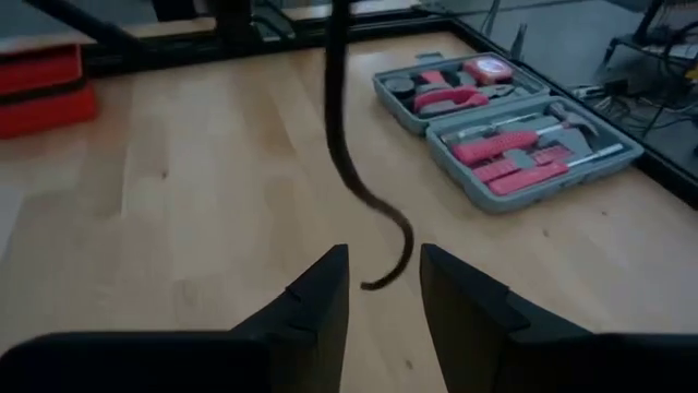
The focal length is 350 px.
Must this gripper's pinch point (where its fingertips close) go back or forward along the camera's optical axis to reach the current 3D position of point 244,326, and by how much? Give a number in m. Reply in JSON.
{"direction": "back", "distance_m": 0.049}

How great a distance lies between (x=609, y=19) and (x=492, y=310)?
3.96m

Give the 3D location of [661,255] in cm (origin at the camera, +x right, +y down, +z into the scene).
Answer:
(26.8, 5.0, 30.4)

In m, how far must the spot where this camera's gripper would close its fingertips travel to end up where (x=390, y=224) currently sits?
0.21

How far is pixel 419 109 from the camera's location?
429 mm

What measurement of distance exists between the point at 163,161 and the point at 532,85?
18.21 inches

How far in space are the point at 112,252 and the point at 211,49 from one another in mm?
350

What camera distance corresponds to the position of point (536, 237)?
0.32 m

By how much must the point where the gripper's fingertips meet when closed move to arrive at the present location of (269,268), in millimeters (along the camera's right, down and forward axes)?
(-77, 38, 177)

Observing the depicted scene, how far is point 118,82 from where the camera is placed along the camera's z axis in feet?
1.58

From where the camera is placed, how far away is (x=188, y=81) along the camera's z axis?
0.49m

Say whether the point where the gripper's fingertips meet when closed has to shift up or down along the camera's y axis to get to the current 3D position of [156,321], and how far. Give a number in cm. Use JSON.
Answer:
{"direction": "down", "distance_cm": 7.0}

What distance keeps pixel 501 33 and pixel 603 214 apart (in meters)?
2.90

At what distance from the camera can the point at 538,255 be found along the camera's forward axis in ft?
0.99

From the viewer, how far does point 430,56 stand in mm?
506

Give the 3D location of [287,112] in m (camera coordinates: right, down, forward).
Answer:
(-0.081, -0.106, 0.441)

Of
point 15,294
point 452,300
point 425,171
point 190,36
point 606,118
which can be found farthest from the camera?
point 190,36

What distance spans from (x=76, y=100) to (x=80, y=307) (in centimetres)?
26.2

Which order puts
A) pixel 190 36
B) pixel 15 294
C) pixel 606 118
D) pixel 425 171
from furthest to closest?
pixel 190 36 → pixel 606 118 → pixel 425 171 → pixel 15 294

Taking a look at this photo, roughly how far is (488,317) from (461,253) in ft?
0.81

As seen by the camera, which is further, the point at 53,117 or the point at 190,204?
the point at 53,117

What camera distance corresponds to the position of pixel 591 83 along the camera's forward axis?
2206 millimetres

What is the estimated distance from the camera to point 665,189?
0.36 m

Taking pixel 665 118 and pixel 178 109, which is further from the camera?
pixel 665 118

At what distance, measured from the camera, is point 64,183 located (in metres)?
0.35

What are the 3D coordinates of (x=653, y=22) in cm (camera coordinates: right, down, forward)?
(210.5, -122.5, 245.0)
